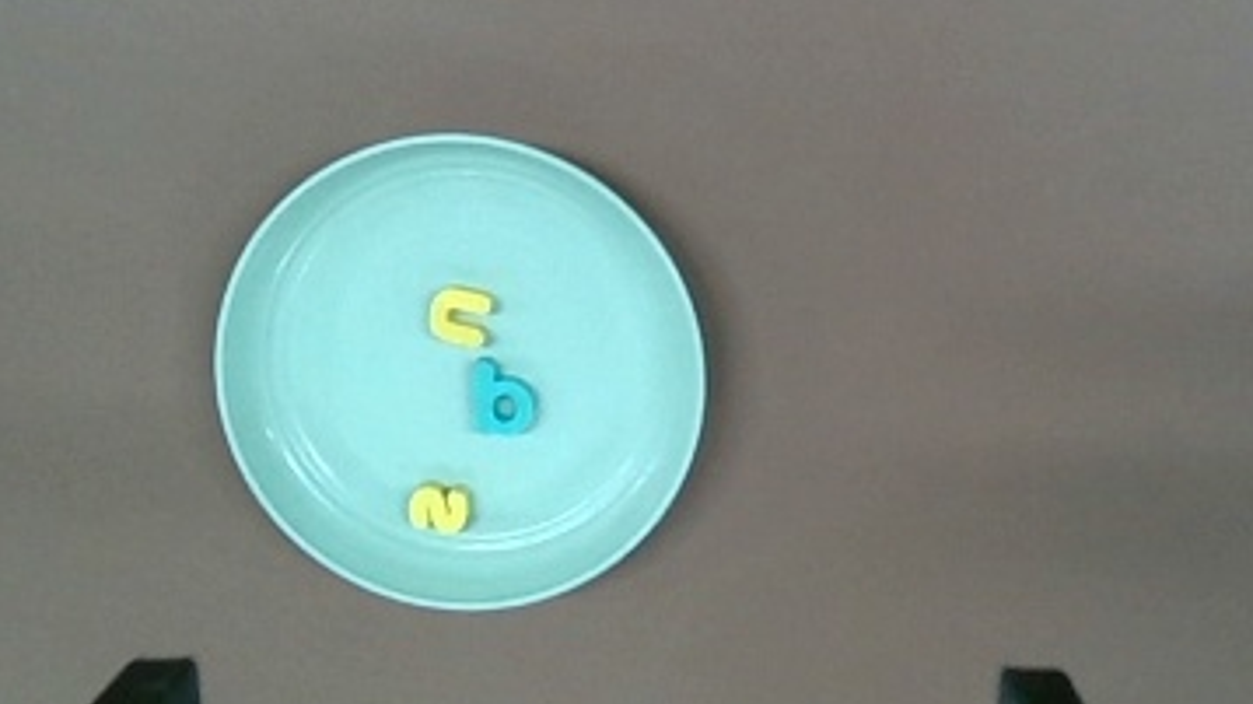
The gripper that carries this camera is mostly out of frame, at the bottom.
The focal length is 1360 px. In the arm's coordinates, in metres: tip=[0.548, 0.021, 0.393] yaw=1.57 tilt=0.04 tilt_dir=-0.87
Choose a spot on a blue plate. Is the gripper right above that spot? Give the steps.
Blue plate: at (470, 446)
Where the gripper would land: (697, 212)
Error right in the image ≈ -0.096 m
Error up in the image ≈ -0.099 m
Image right, in the arm's axes = (cos(yaw), sin(yaw)) = (cos(1.57), sin(1.57)) = (0.001, 1.000)
Image up, in the arm's axes = (-sin(yaw), cos(yaw)) = (-1.000, 0.001)
Move = error right * image right + error up * image up = -0.096 * (0.001, 1.000) + (-0.099) * (-1.000, 0.001) = (0.099, -0.096) m
Target = tip + move = (0.548, 0.021) + (0.099, -0.096) = (0.647, -0.075) m
Length of the move = sqrt(0.099^2 + (-0.096)^2) = 0.138 m
Lined up (within 0.02 m)? 0.138 >= 0.02, so no
